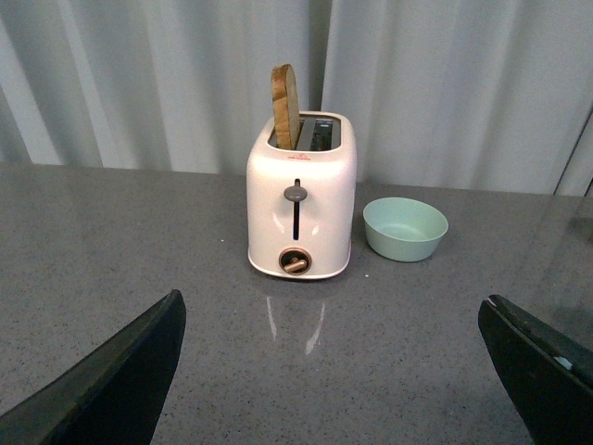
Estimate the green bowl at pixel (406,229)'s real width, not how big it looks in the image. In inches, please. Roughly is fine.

5 in, roughly.

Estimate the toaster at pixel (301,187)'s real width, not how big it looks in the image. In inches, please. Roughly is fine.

5 in, roughly.

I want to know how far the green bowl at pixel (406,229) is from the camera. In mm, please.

Maybe 587 mm.

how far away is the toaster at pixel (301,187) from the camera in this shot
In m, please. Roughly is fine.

It's about 0.38 m away.

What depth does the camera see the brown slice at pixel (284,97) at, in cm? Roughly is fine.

43 cm.

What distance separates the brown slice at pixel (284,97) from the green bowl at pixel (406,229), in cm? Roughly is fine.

They're about 29 cm apart.

